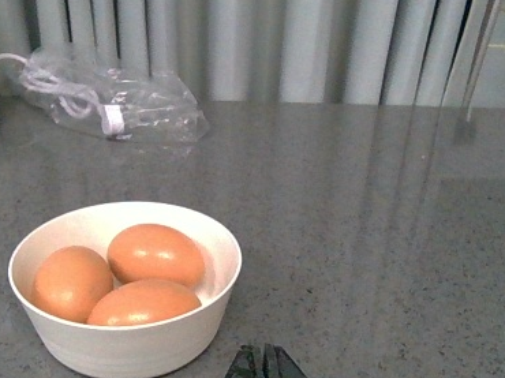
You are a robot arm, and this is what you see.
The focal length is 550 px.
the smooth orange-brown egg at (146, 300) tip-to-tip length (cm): 5.1
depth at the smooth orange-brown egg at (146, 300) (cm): 25.4
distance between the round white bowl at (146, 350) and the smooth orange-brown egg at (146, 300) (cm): 2.3
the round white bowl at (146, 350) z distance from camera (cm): 24.5
